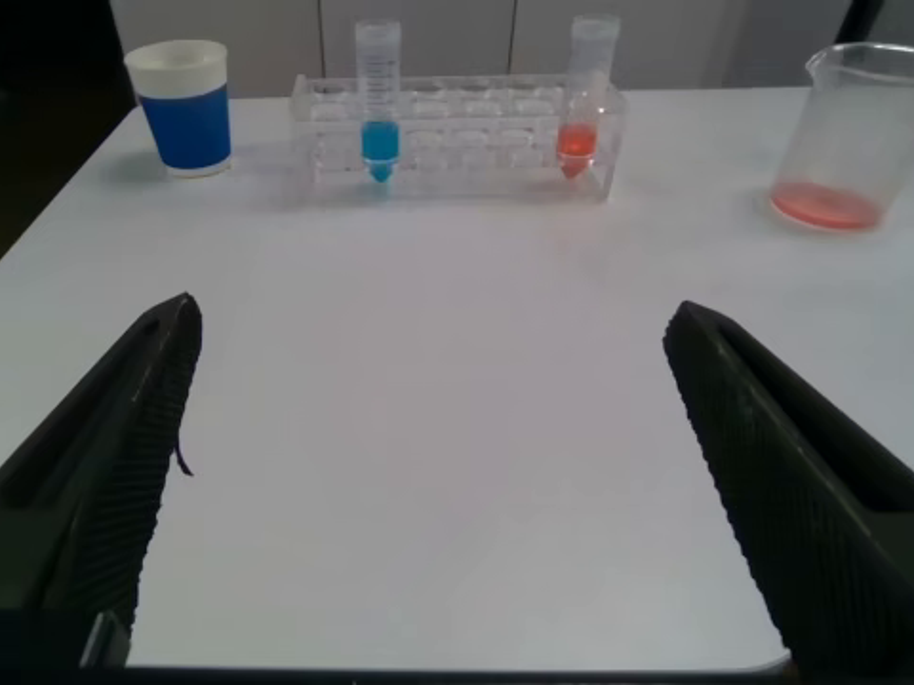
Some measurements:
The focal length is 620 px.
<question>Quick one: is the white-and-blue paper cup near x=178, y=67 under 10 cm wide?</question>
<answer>Yes.</answer>
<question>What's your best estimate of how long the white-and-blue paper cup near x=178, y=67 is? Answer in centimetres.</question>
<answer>10.9</answer>
